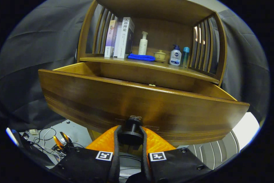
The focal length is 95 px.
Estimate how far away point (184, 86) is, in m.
0.423
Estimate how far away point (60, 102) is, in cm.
16.7
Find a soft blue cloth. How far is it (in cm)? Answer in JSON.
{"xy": [141, 57], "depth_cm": 44.5}
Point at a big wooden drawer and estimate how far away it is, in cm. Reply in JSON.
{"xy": [142, 103], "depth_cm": 13.3}
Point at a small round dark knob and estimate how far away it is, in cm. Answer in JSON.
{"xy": [131, 126], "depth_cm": 13.3}
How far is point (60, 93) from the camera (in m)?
0.157
